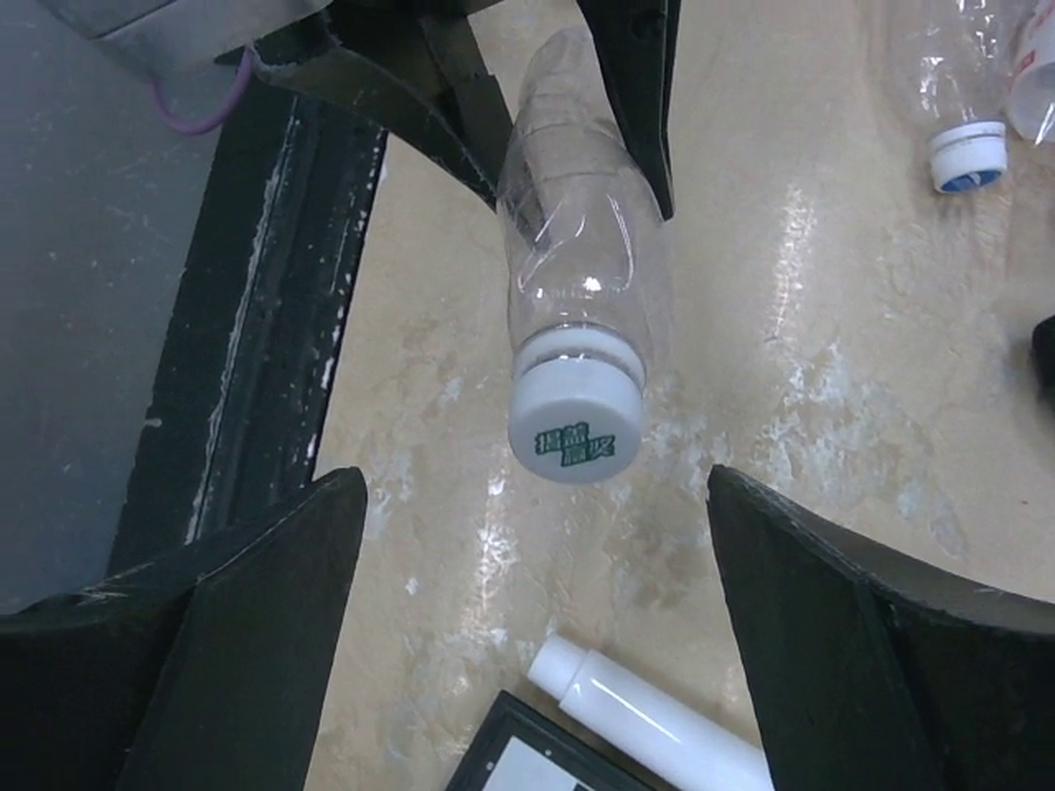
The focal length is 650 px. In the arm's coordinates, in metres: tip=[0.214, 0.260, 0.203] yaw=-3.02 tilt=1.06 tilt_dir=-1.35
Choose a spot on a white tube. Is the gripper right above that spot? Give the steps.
White tube: at (671, 740)
Where the gripper would land: (534, 483)
Offset right in the image ≈ 0.030 m
Offset up in the image ≈ -0.105 m
Image right, in the arm's axes = (cos(yaw), sin(yaw)) = (cos(-3.02), sin(-3.02)) = (-0.993, -0.121)
Image up, in the arm's axes = (-sin(yaw), cos(yaw)) = (0.121, -0.993)
Move = offset right * image right + offset up * image up = 0.030 * (-0.993, -0.121) + (-0.105) * (0.121, -0.993) = (-0.042, 0.101) m
Target = tip + move = (0.214, 0.260) + (-0.042, 0.101) = (0.172, 0.361) m
Distance to move = sqrt((-0.042)^2 + 0.101^2) = 0.109 m
Lined up (within 0.02 m)? 0.109 >= 0.02, so no
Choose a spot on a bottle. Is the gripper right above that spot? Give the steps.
Bottle: at (581, 218)
Where the gripper would land: (534, 483)
Offset right in the image ≈ 0.011 m
Offset up in the image ≈ 0.065 m
Image right, in the arm's axes = (cos(yaw), sin(yaw)) = (cos(-3.02), sin(-3.02)) = (-0.993, -0.121)
Image up, in the arm's axes = (-sin(yaw), cos(yaw)) = (0.121, -0.993)
Move = offset right * image right + offset up * image up = 0.011 * (-0.993, -0.121) + 0.065 * (0.121, -0.993) = (-0.003, -0.066) m
Target = tip + move = (0.214, 0.260) + (-0.003, -0.066) = (0.211, 0.194) m
Distance to move = sqrt((-0.003)^2 + (-0.066)^2) = 0.066 m
Lined up (within 0.02 m)? 0.066 >= 0.02, so no
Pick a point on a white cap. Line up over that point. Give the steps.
White cap: at (968, 155)
Where the gripper would land: (534, 483)
Offset right in the image ≈ 0.176 m
Offset up in the image ≈ 0.158 m
Image right, in the arm's axes = (cos(yaw), sin(yaw)) = (cos(-3.02), sin(-3.02)) = (-0.993, -0.121)
Image up, in the arm's axes = (-sin(yaw), cos(yaw)) = (0.121, -0.993)
Move = offset right * image right + offset up * image up = 0.176 * (-0.993, -0.121) + 0.158 * (0.121, -0.993) = (-0.156, -0.178) m
Target = tip + move = (0.214, 0.260) + (-0.156, -0.178) = (0.058, 0.082) m
Distance to move = sqrt((-0.156)^2 + (-0.178)^2) = 0.237 m
Lined up already (within 0.02 m)? 0.237 >= 0.02, so no
